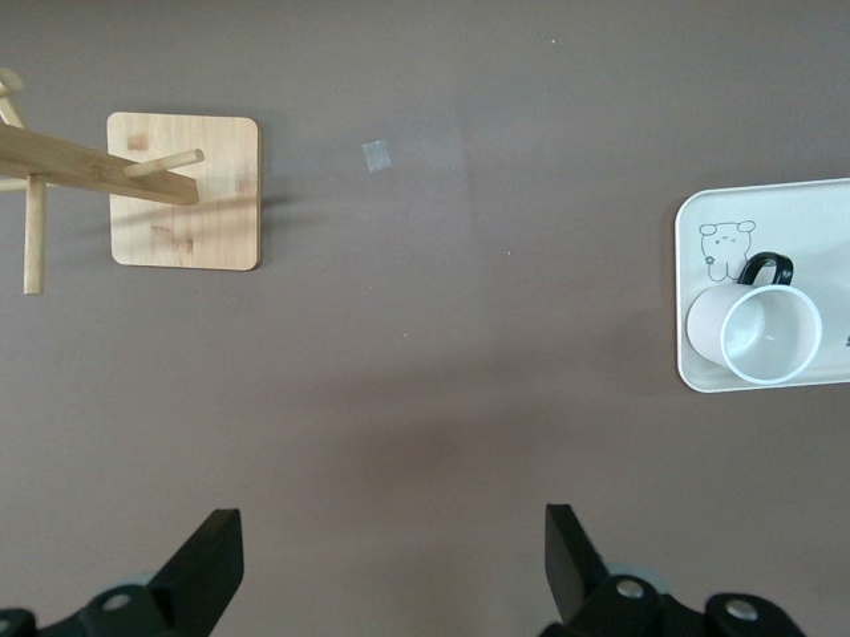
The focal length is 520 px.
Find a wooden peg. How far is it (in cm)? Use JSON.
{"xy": [33, 226], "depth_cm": 33.2}
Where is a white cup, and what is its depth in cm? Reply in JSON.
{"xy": [763, 332], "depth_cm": 56.3}
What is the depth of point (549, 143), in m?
0.542
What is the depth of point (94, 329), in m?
0.585
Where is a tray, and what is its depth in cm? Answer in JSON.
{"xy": [794, 219], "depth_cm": 54.4}
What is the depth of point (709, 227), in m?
0.548
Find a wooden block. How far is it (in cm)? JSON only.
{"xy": [210, 232], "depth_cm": 56.0}
